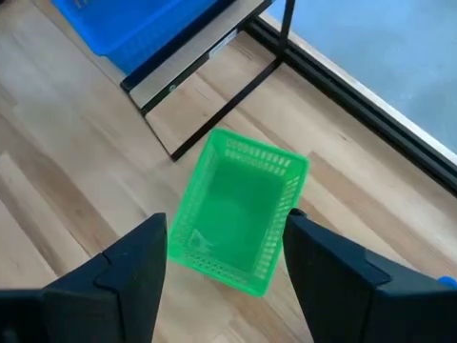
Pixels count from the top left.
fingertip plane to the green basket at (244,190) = 25.9 centimetres
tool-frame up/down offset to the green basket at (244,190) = down by 10.1 centimetres
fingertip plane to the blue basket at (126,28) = 13.8 centimetres
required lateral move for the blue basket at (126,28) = left
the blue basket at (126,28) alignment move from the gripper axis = left by 6.1 centimetres and up by 7.4 centimetres
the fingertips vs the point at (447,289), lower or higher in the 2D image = higher
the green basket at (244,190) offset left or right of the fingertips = right by 4.6 centimetres
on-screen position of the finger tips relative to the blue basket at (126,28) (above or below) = below
